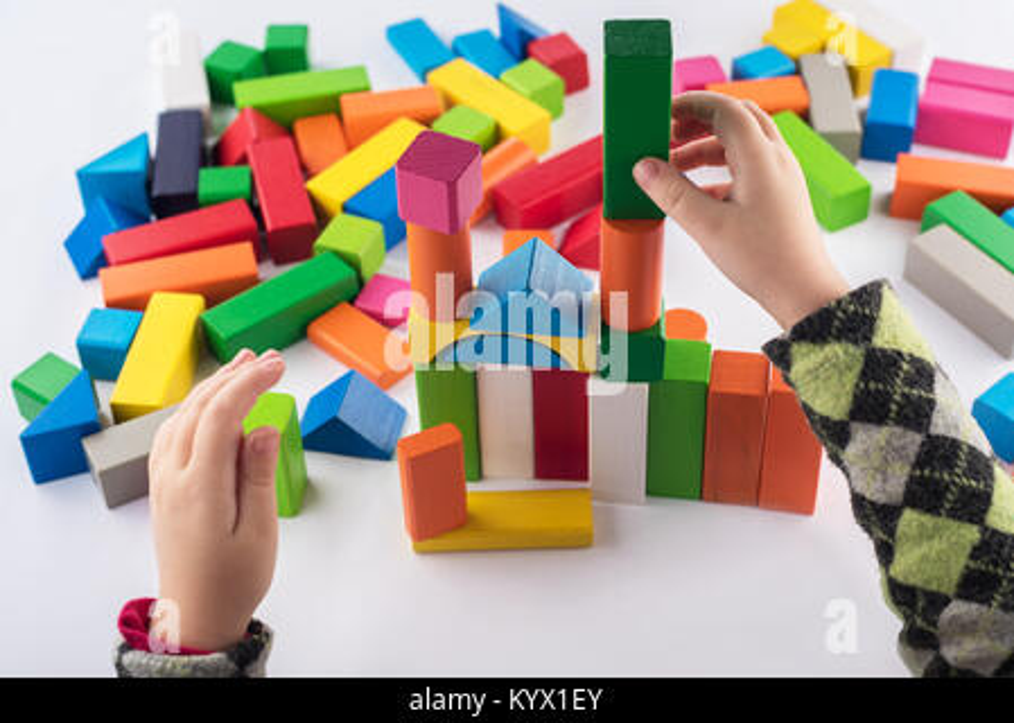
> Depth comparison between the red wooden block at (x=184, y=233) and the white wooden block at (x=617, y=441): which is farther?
the red wooden block
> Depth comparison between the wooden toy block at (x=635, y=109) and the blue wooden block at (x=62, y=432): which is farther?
the blue wooden block
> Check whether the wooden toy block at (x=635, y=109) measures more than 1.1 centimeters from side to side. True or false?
true
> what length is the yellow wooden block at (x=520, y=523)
8.6 centimeters
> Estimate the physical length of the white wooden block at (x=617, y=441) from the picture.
5.7 centimeters
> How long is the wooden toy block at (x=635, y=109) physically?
8.3 centimeters
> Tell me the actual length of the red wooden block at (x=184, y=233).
8.5 centimeters
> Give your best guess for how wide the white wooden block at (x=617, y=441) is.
2.8 centimeters
